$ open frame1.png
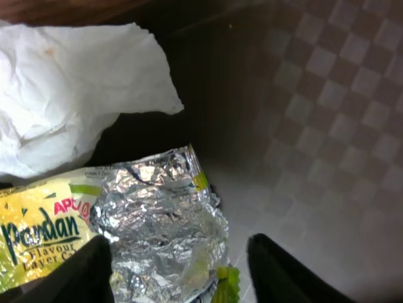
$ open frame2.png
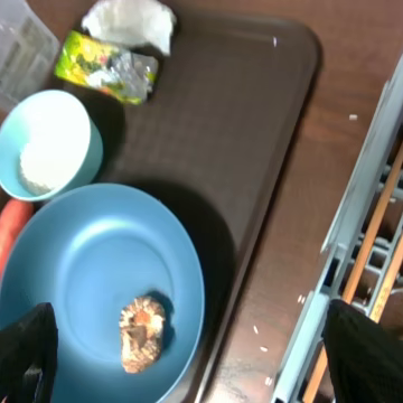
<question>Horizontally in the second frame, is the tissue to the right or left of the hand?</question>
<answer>left</answer>
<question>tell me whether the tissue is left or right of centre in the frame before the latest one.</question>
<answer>left</answer>
